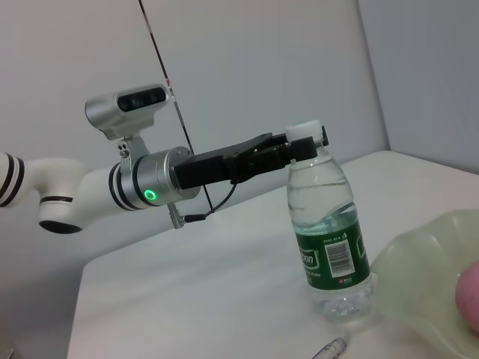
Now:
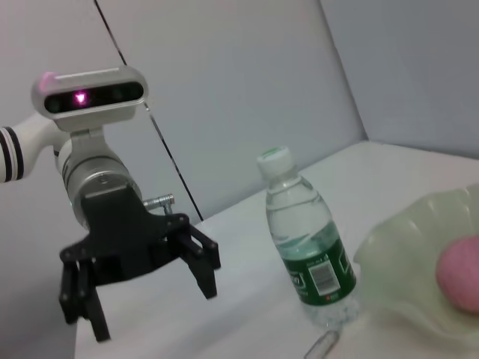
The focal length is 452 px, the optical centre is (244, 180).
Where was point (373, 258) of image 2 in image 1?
[391, 269]
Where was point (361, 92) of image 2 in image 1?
[390, 100]
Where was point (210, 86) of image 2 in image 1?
[238, 78]
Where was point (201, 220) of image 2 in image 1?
[212, 212]
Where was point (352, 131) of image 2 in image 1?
[375, 139]
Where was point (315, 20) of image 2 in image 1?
[351, 22]
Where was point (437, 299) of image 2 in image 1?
[453, 319]
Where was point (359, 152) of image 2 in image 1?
[381, 161]
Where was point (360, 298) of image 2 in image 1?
[372, 309]
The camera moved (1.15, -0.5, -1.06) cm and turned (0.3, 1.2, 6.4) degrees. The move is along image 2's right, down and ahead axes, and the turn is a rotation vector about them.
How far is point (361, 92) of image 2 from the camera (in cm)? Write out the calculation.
In image 1: (390, 100)
Lens distortion: small
Corrected for the turn = (390, 100) rotated by (-0.3, -1.2, -6.4) degrees = (370, 88)
Disparity in x = 370 - 361 = 9 px, too small to triangulate
Depth ~ 82.8 cm
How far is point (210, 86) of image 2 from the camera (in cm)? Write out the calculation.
In image 1: (238, 78)
Lens distortion: small
Corrected for the turn = (238, 78) rotated by (-0.3, -1.2, -6.4) degrees = (217, 82)
Disparity in x = 217 - 210 = 7 px, too small to triangulate
Depth ~ 80.2 cm
